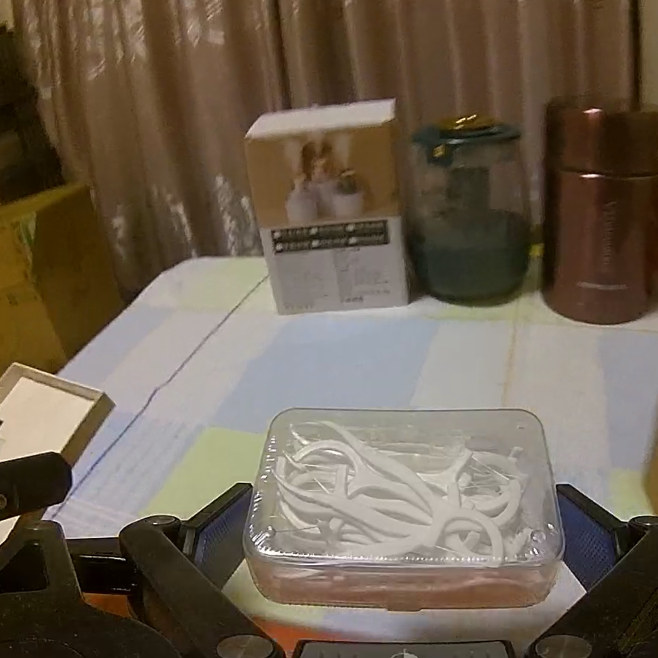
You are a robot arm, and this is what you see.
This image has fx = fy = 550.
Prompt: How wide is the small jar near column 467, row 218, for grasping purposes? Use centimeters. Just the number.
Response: 11.3

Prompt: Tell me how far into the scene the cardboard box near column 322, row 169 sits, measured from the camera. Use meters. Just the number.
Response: 0.452

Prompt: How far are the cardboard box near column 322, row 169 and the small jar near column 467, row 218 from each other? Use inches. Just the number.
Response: 5.4

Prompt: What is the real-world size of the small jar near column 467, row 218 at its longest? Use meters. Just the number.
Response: 0.176

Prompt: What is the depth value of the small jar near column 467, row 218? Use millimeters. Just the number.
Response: 473

